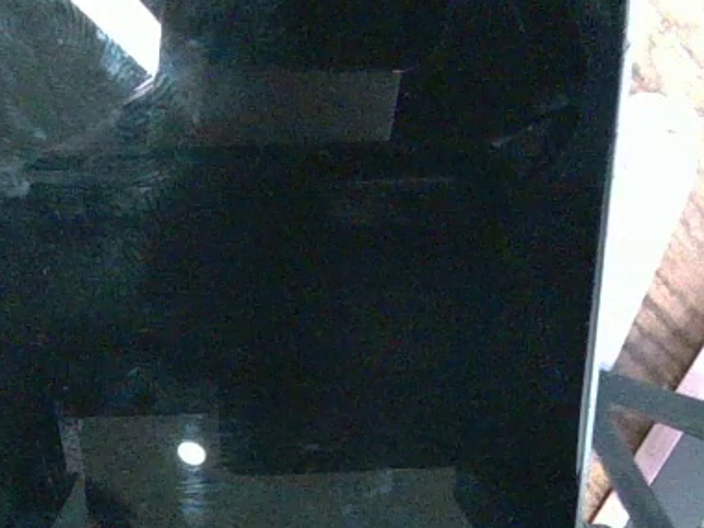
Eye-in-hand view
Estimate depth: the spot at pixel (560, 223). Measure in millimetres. About 69 mm.
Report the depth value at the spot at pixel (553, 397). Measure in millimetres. Somewhere near 76 mm.
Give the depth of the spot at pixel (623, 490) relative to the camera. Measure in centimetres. That's 23.9 cm.
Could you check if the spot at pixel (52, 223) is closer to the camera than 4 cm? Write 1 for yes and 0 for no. 0
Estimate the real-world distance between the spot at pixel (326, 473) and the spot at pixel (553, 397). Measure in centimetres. ~2.5 cm
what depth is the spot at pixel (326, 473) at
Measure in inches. Estimated at 3.0 in.
